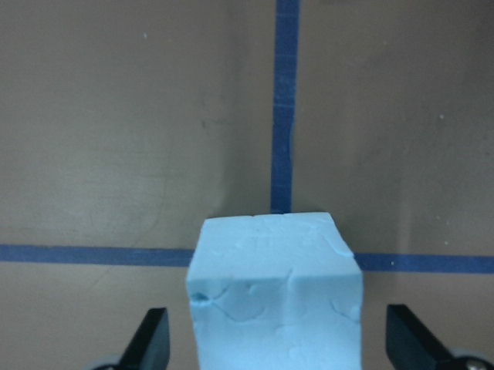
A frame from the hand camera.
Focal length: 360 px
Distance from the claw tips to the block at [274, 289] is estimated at 4.5 centimeters.
